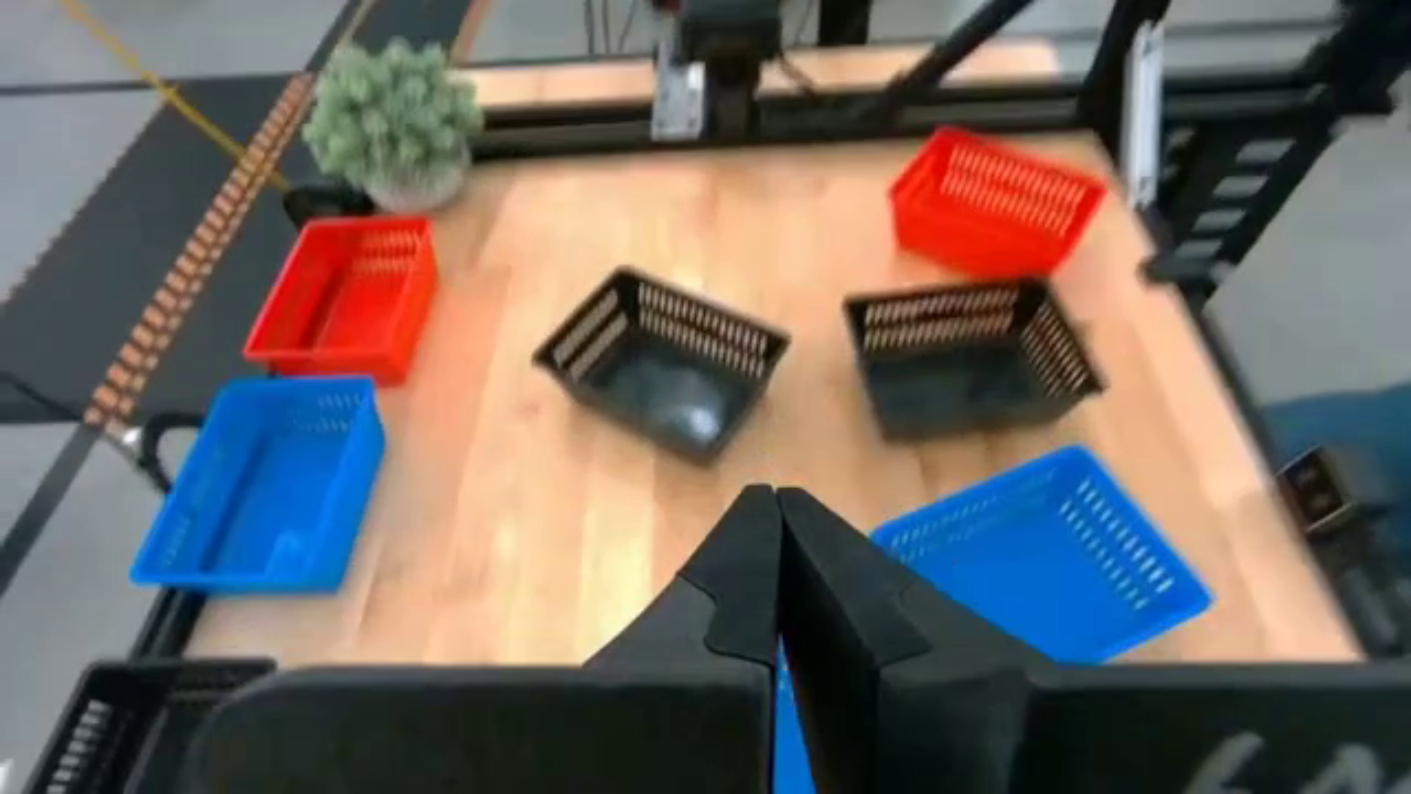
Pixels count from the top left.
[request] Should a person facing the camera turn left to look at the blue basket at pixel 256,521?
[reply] no
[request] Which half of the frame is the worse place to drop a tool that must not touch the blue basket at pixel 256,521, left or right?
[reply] left
